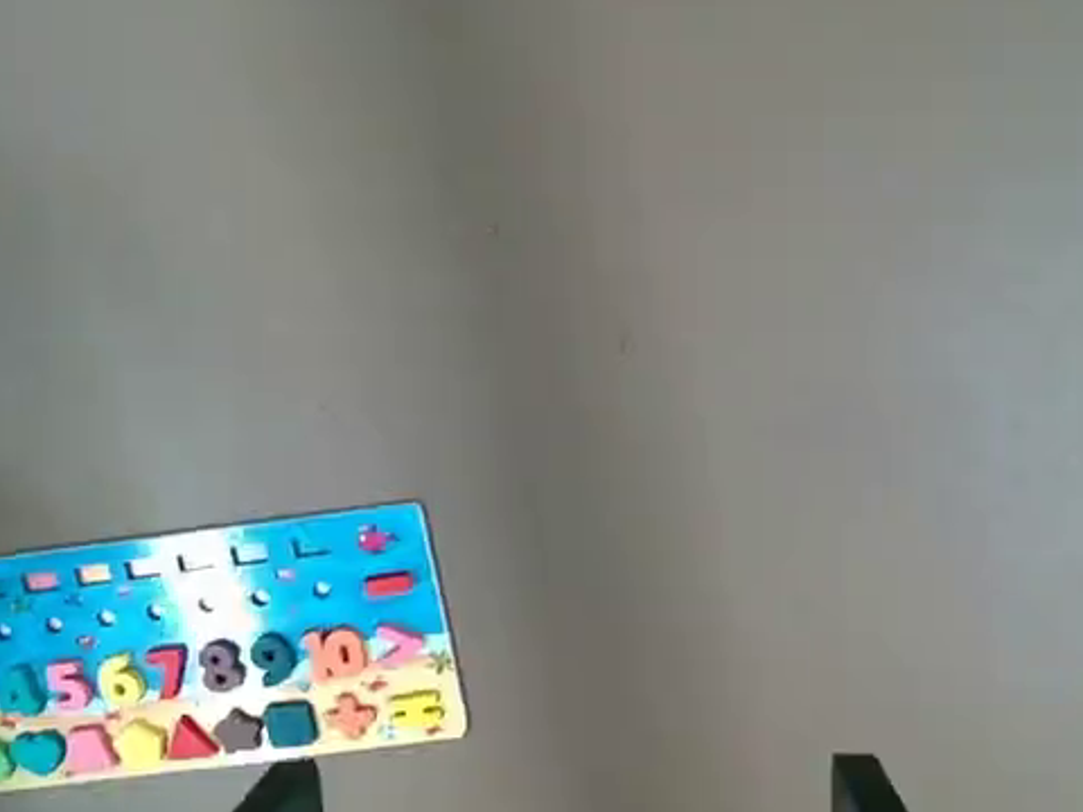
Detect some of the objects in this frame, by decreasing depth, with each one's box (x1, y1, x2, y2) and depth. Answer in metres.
colorful shape piece: [11, 731, 68, 776]; 0.643 m
colorful shape piece: [65, 724, 120, 774]; 0.641 m
colorful shape piece: [115, 720, 167, 769]; 0.640 m
colorful shape piece: [167, 715, 219, 760]; 0.638 m
colorful shape piece: [214, 708, 264, 753]; 0.636 m
colorful shape piece: [325, 692, 377, 740]; 0.632 m
colorful shape piece: [390, 690, 444, 731]; 0.629 m
colorful shape piece: [377, 625, 426, 668]; 0.617 m
colorful shape piece: [77, 564, 113, 586]; 0.608 m
colorful shape piece: [363, 571, 415, 600]; 0.606 m

